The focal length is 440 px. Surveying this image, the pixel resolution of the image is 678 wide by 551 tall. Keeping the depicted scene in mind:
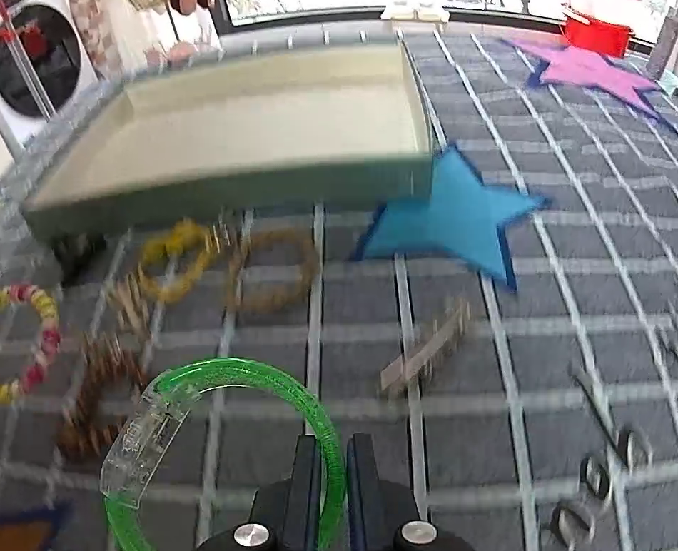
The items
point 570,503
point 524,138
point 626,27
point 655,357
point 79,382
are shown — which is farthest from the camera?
point 626,27

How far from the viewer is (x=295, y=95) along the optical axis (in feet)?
1.219

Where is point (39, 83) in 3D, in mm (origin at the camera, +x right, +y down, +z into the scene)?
(-915, -644, 1045)

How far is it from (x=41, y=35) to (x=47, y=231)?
1.651 m

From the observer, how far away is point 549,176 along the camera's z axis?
27.2 cm

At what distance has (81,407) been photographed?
18.5cm

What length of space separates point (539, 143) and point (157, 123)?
1.093ft

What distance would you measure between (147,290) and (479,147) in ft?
0.792

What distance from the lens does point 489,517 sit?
14.2cm

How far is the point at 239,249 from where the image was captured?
248 mm

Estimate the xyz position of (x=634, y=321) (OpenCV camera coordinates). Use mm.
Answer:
(155, 18, 192)

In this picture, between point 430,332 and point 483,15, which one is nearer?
point 430,332

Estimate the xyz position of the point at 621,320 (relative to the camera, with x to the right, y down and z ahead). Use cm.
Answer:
(14.6, 1.8, 19.3)

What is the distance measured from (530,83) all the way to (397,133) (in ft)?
0.575

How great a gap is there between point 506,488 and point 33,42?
1.924 metres

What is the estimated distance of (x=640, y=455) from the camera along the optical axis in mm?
147

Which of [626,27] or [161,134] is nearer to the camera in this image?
[161,134]

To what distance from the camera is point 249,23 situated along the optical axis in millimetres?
1885

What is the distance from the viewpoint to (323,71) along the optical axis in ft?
1.271

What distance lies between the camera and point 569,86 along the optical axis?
1.215 feet

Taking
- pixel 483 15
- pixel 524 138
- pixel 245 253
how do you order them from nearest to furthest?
1. pixel 245 253
2. pixel 524 138
3. pixel 483 15

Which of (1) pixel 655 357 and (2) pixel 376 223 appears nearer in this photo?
(1) pixel 655 357

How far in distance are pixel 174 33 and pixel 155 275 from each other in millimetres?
1944
